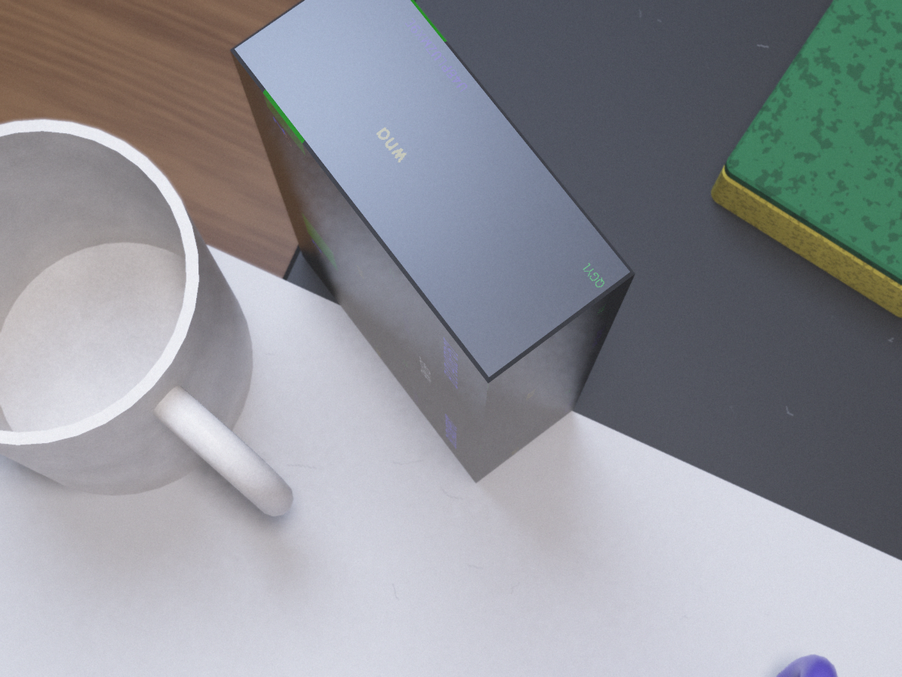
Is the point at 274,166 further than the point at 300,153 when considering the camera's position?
Yes

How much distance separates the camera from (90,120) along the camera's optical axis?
1163 millimetres

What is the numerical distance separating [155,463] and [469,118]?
0.531 ft

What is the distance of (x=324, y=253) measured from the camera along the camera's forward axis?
1.351 feet

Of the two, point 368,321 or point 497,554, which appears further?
point 497,554

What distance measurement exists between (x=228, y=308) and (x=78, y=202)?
0.055 meters

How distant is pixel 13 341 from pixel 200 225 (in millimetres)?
689

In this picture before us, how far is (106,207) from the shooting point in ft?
1.425

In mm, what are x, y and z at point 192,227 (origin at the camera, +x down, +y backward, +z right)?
(-27, -370, -64)

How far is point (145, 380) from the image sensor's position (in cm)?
36.1

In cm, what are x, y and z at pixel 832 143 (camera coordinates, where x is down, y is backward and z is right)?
(-5.8, -44.9, 11.4)

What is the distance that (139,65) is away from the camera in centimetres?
117.3

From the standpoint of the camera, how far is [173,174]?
3.784 ft

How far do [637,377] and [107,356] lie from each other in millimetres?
163

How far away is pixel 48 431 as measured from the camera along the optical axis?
35.8 cm

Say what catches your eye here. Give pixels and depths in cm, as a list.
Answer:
- box (432, 220): 30.8 cm

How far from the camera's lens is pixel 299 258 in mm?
474

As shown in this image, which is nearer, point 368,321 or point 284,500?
point 284,500
